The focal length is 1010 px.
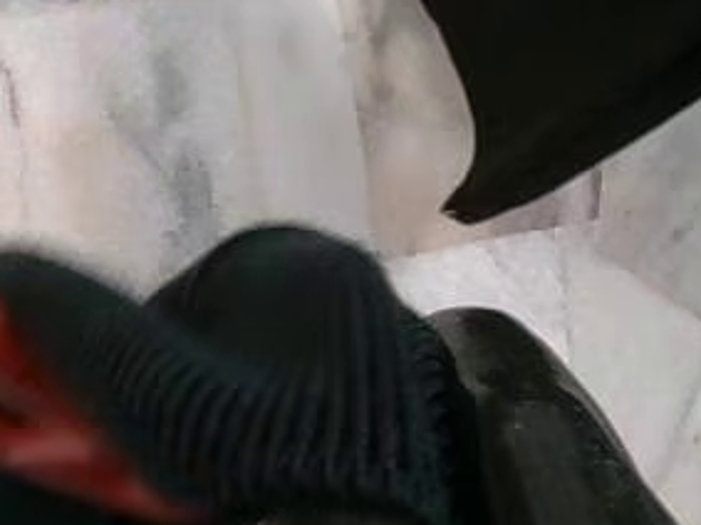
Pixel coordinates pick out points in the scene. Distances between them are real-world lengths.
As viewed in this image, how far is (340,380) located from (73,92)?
2.849 feet

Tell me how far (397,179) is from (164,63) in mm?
257

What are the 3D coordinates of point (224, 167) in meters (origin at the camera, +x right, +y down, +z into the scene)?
(-0.119, -0.088, 0.934)

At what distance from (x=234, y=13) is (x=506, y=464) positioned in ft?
3.183

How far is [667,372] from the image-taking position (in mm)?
1119

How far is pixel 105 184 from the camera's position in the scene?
34.34 inches

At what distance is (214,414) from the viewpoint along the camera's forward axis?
6.5 cm

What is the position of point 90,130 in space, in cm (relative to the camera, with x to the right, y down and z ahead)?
(-23.1, -11.7, 88.2)

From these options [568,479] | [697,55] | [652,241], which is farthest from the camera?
[652,241]

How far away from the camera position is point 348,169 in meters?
1.000

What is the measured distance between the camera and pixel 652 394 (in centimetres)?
110.0

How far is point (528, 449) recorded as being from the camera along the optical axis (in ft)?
0.222

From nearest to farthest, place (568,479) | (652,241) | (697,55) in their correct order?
1. (568,479)
2. (697,55)
3. (652,241)

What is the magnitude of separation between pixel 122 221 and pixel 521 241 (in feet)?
1.412

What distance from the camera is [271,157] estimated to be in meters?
0.963

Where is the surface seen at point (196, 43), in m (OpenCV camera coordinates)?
(-0.148, -0.207, 0.963)

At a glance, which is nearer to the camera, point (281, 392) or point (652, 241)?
point (281, 392)

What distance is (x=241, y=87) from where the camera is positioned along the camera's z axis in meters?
0.970

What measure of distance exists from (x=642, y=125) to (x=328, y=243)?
638 millimetres

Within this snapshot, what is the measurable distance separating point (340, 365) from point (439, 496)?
12mm

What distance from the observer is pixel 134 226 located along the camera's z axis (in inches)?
34.39
